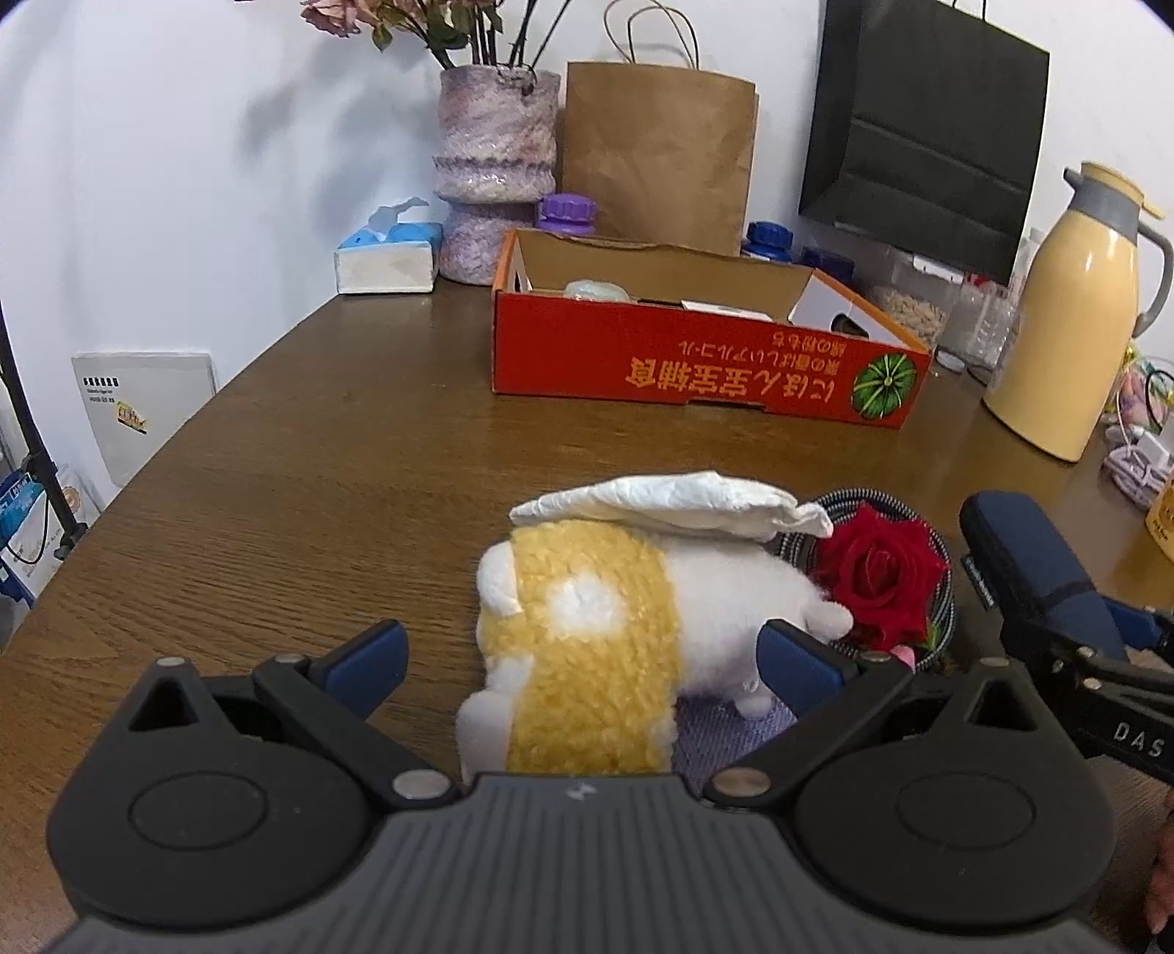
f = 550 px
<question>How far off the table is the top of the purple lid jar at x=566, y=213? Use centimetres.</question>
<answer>roughly 10.2 cm</answer>
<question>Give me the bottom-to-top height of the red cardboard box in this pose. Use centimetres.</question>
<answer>roughly 7.0 cm</answer>
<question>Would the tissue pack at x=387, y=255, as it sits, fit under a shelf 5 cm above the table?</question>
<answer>nope</answer>
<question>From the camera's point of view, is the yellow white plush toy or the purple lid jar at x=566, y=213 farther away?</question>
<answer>the purple lid jar</answer>
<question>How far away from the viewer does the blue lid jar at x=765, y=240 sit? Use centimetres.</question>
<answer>roughly 54.3 cm</answer>
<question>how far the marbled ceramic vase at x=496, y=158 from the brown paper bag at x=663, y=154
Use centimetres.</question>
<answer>roughly 17.2 cm</answer>
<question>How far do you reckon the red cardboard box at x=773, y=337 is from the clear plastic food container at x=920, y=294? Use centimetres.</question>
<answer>roughly 34.3 cm</answer>
